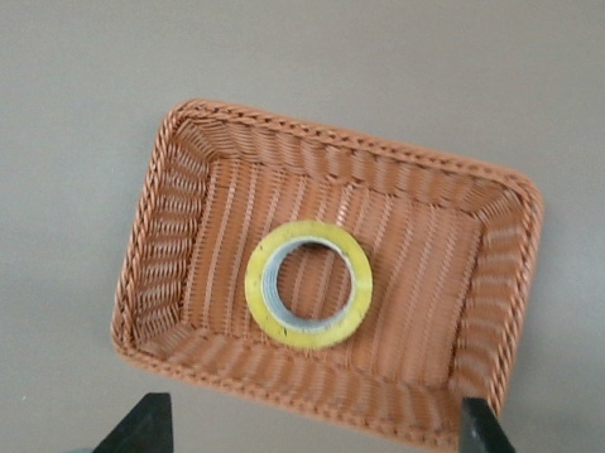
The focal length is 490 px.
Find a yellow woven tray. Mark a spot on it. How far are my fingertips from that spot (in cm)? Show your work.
Where the fingertips would meet: at (316, 423), depth ≈ 16.4 cm
Yellow woven tray: at (446, 226), depth ≈ 47.5 cm
Forward = object depth − fingertip depth = 47.5 − 16.4 = 31.1 cm
Right of the fingertips ≈ 10.6 cm
Down from the fingertips ≈ -7.4 cm
Total distance = √(forward² + right² + down²) = √(31.1² + 10.6² + (-7.4)²) = 33.7 cm
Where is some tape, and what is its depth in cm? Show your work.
Pixel: (294, 331)
Edge pixels: (308, 221), (308, 348)
Size in pixels = 348 − 221 = 127 px
Actual size ≈ 11.4 cm
Distance from the camera = focal length × actual size / size in pixels = 490 × 11.4 / 127 = 44.0 cm
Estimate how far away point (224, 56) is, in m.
0.50
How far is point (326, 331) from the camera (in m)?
0.44
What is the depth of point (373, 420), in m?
0.42
